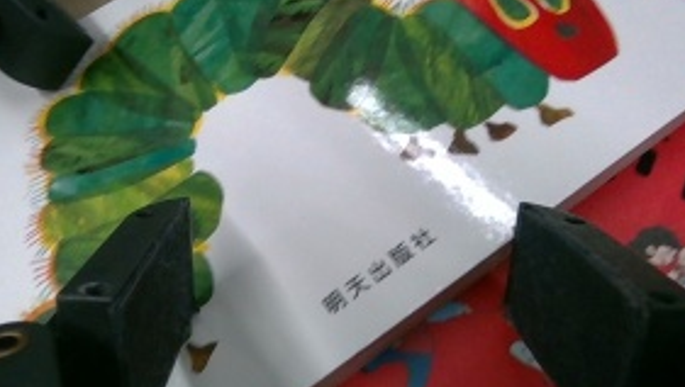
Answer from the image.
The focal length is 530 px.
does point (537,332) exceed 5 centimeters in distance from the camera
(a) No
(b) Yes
(b) Yes
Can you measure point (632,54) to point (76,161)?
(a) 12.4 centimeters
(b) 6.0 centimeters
(a) 12.4 centimeters
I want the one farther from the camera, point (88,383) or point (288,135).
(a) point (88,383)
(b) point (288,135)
(b) point (288,135)
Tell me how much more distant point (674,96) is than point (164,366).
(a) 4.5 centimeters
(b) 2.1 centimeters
(a) 4.5 centimeters
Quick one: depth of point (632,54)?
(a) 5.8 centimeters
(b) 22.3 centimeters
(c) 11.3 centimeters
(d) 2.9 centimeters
(c) 11.3 centimeters
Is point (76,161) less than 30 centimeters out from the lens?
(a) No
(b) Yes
(b) Yes
